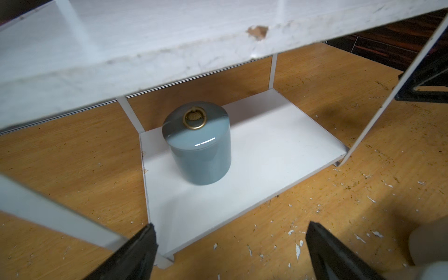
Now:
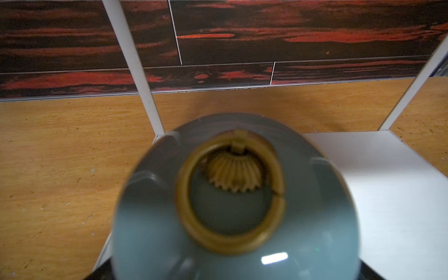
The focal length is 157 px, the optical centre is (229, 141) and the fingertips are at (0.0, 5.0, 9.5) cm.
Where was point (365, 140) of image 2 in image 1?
[262, 97]
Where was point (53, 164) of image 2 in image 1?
[65, 169]
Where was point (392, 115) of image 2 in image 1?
[270, 80]
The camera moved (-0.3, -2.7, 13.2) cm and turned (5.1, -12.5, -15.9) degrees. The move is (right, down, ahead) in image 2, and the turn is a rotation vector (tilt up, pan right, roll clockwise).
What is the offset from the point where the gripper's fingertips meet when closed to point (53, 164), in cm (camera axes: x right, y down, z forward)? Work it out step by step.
In image 1: (65, 169)
Lens distortion: small
With the camera's turn undone = (65, 169) rotated by (-5.1, 12.5, 15.9) degrees = (120, 143)
Disparity in x = 120 − 53 = 67 px
Pixels from centre = 120 − 229 = -109 px
Depth = (focal length × move right − pixels from centre × move ahead) / disparity = (157 × (-0.3) − (-109) × 13.2) / 67 = (-47.1 − (-1438.8)) / 67 = 1391.7 / 67 = 20.8 cm
Right of the camera ≈ -23.4 cm
Down from the camera ≈ 2.8 cm
Offset = (right, down, depth) − fingertips = (-23.4, 2.8, 20.8) − (0.0, 5.0, 9.5) = (-23.4, -2.2, 11.3) cm
If I closed now, would that point be between the fingertips? no
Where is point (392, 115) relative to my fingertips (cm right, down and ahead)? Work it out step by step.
In image 1: (270, 80)
Lens distortion: small
With the camera's turn undone = (270, 80) rotated by (-5.1, 12.5, 15.9) degrees = (322, 110)
Disparity in x = 322 − 392 = -70 px
Pixels from centre = 322 − 229 = 93 px
Depth = (focal length × move right − pixels from centre × move ahead) / disparity = (157 × (-0.3) − 93 × 13.2) / (-70) = (-47.1 − 1227.6) / (-70) = -1274.7 / (-70) = 18.2 cm
Right of the camera = (x − centre x) × depth / focal length = (392 − 229) × 18.2 / 157 = 18.9 cm
Down from the camera = (y − centre y) × depth / focal length = (115 − 141) × 18.2 / 157 = -3.0 cm
Offset = (right, down, depth) − fingertips = (18.9, -3.0, 18.2) − (0.0, 5.0, 9.5) = (18.9, -8.0, 8.7) cm
If I closed now, would that point be between the fingertips? no
